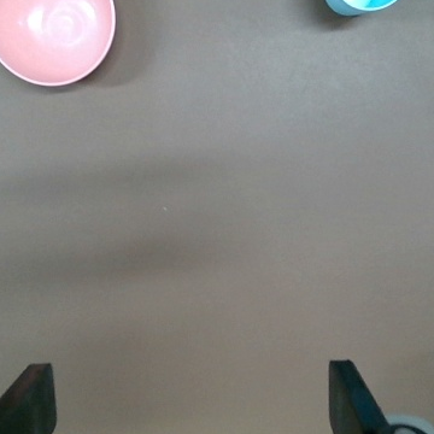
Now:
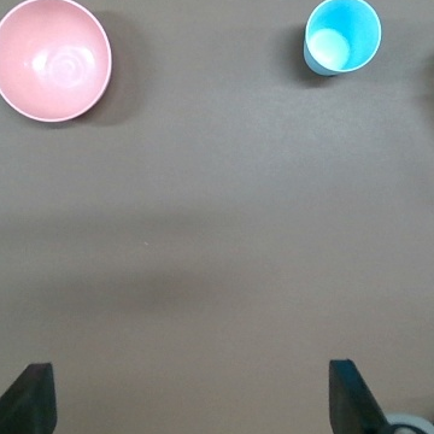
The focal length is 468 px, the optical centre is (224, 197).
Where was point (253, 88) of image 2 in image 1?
[270, 35]
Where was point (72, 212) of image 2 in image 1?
[85, 181]
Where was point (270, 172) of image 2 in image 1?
[292, 126]
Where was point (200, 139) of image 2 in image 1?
[216, 94]
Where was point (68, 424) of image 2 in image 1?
[99, 393]
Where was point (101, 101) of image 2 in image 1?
[106, 60]
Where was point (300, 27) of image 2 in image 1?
out of view
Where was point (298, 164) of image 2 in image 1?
[322, 115]
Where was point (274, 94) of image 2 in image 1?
[293, 40]
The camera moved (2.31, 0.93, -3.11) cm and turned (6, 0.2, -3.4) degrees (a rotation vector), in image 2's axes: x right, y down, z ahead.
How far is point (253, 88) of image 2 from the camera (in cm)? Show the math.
Same point in image 1: (270, 35)
Lens distortion: small
Without the rotation = (270, 35) rotated by (-6, -0.2, 3.4) degrees = (275, 91)
Parallax in x = 275 − 253 = 22 px
Pixels from centre = 275 − 224 = 51 px
Depth = (focal length × move right − pixels from centre × move ahead) / parallax = (468 × 2.31 − 51 × (-3.11)) / 22 = (1081.08 − (-158.61)) / 22 = 1239.69 / 22 = 56.3 cm
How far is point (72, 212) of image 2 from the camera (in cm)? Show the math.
Same point in image 1: (85, 181)
Lens distortion: small
Without the rotation = (85, 181) rotated by (-6, -0.2, 3.4) degrees = (83, 222)
Parallax in x = 83 − 72 = 11 px
Pixels from centre = 83 − 224 = -141 px
Depth = (focal length × move right − pixels from centre × move ahead) / parallax = (468 × 2.31 − (-141) × (-3.11)) / 11 = (1081.08 − 438.51) / 11 = 642.57 / 11 = 58.4 cm
